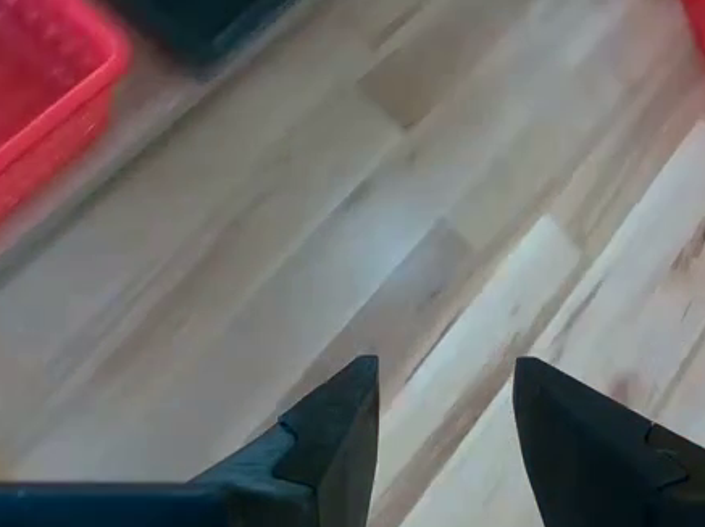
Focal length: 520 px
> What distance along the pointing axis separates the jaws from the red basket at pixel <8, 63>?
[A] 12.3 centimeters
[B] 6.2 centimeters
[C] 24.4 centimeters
A
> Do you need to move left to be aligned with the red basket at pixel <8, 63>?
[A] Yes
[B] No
A
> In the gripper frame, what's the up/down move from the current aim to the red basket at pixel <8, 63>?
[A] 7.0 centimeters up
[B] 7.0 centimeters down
A
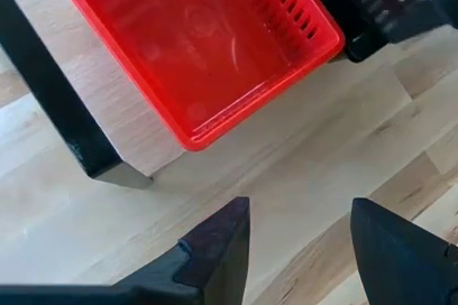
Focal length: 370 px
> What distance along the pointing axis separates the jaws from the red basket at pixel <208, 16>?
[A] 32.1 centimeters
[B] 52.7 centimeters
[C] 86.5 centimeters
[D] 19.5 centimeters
D
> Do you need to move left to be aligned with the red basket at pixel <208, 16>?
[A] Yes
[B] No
A
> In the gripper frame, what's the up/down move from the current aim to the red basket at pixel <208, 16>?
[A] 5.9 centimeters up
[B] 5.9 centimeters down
A
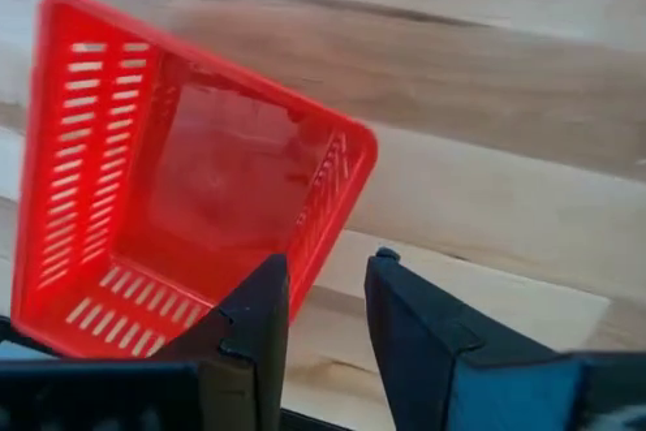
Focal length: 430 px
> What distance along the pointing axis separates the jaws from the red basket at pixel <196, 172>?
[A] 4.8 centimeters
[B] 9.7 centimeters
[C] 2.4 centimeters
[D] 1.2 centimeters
B
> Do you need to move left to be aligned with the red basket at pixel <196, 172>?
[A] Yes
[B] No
A
